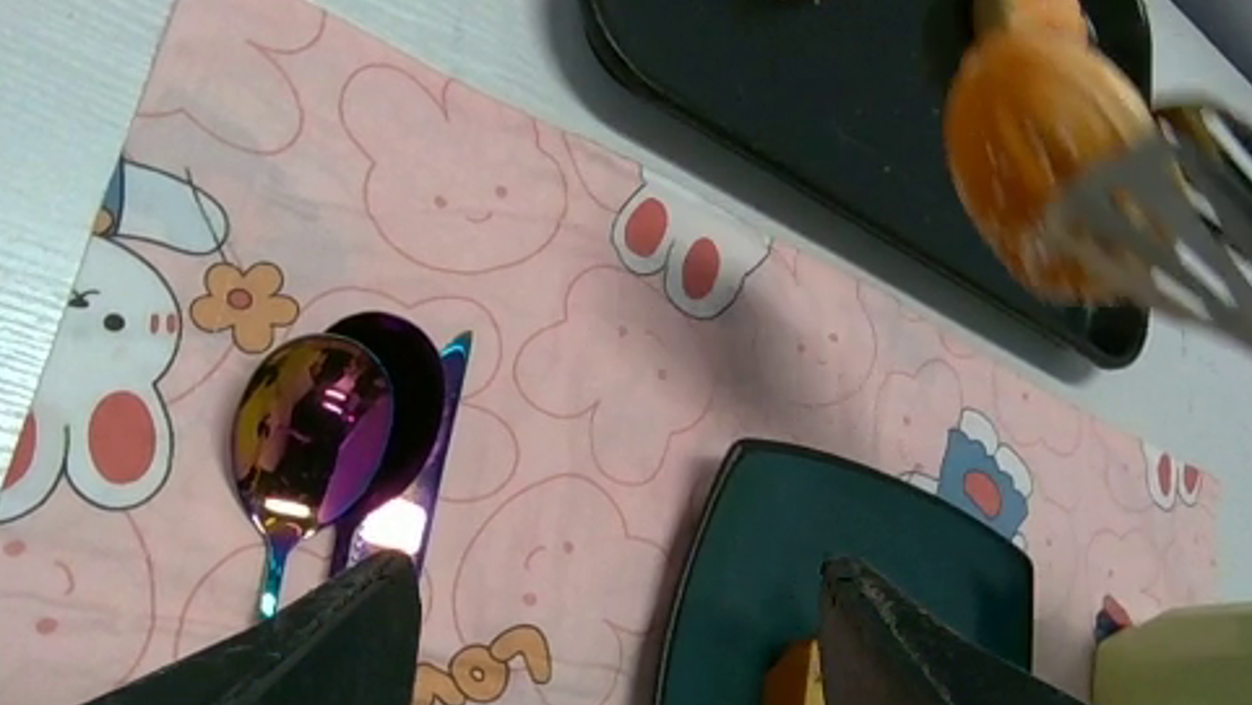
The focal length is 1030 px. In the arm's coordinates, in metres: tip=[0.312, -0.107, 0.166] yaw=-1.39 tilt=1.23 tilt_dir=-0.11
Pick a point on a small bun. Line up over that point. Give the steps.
Small bun: pixel (1045, 107)
Spot straight below the gripper: (278, 635)
Offset right in the image ≈ 0.122 m
Offset up in the image ≈ 0.123 m
Image right, in the arm's axes = (cos(yaw), sin(yaw)) = (cos(-1.39), sin(-1.39)) = (0.180, -0.984)
Image up, in the arm's axes = (-sin(yaw), cos(yaw)) = (0.984, 0.180)
Move = offset right × image right + offset up × image up = 0.122 × (0.180, -0.984) + 0.123 × (0.984, 0.180) = (0.143, -0.098) m
New position = tip + move = (0.312, -0.107) + (0.143, -0.098) = (0.455, -0.205) m
Distance to move = √(0.143² + (-0.098)²) = 0.173 m
Lined up already (within 0.02 m)? 0.173 ≥ 0.02, so no
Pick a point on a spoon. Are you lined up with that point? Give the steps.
Spoon: pixel (316, 412)
Spot straight below the gripper: (278, 635)
Offset right in the image ≈ -0.004 m
Offset up in the image ≈ 0.053 m
Image right, in the arm's axes = (cos(yaw), sin(yaw)) = (cos(-1.39), sin(-1.39)) = (0.180, -0.984)
Image up, in the arm's axes = (-sin(yaw), cos(yaw)) = (0.984, 0.180)
Move = offset right × image right + offset up × image up = -0.004 × (0.180, -0.984) + 0.053 × (0.984, 0.180) = (0.051, 0.013) m
New position = tip + move = (0.312, -0.107) + (0.051, 0.013) = (0.363, -0.094) m
Distance to move = √(0.051² + 0.013²) = 0.053 m
Lined up (within 0.02 m)? 0.053 ≥ 0.02, so no
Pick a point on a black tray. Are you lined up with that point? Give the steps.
Black tray: pixel (823, 89)
Spot straight below the gripper: (278, 635)
Offset right in the image ≈ 0.200 m
Offset up in the image ≈ 0.233 m
Image right, in the arm's axes = (cos(yaw), sin(yaw)) = (cos(-1.39), sin(-1.39)) = (0.180, -0.984)
Image up, in the arm's axes = (-sin(yaw), cos(yaw)) = (0.984, 0.180)
Move = offset right × image right + offset up × image up = 0.200 × (0.180, -0.984) + 0.233 × (0.984, 0.180) = (0.265, -0.155) m
New position = tip + move = (0.312, -0.107) + (0.265, -0.155) = (0.577, -0.262) m
Distance to move = √(0.265² + (-0.155)²) = 0.307 m
Lined up (within 0.02 m)? 0.307 ≥ 0.02, so no
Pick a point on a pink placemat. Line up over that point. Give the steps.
Pink placemat: pixel (311, 178)
Spot straight below the gripper: (278, 635)
Offset right in the image ≈ -0.003 m
Offset up in the image ≈ 0.128 m
Image right, in the arm's axes = (cos(yaw), sin(yaw)) = (cos(-1.39), sin(-1.39)) = (0.180, -0.984)
Image up, in the arm's axes = (-sin(yaw), cos(yaw)) = (0.984, 0.180)
Move = offset right × image right + offset up × image up = -0.003 × (0.180, -0.984) + 0.128 × (0.984, 0.180) = (0.125, 0.026) m
New position = tip + move = (0.312, -0.107) + (0.125, 0.026) = (0.437, -0.081) m
Distance to move = √(0.125² + 0.026²) = 0.128 m
Lined up already (within 0.02 m)? 0.128 ≥ 0.02, so no
